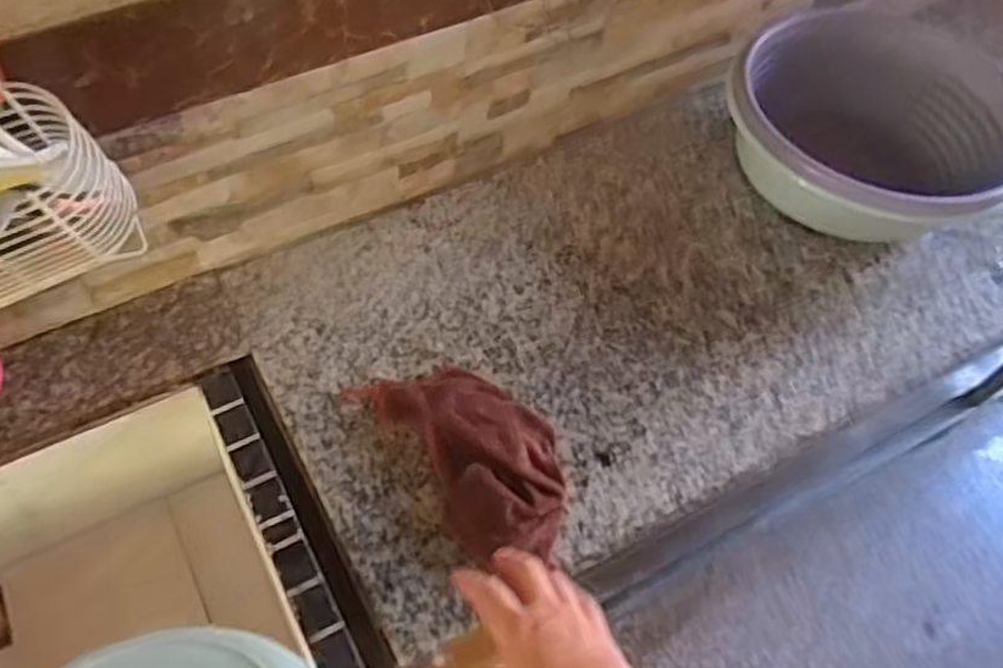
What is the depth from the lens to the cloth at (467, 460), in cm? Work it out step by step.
Edge pixels: (411, 378), (547, 561)
Actual span across the view ≈ 20.2 cm
Span in the image = √((547 - 411)² + (561 - 378)²) = 228 px
Focal length ≈ 800 px
Depth = focal length × actual span / span in the image = 800 × 20.2 / 228 = 70.9 cm
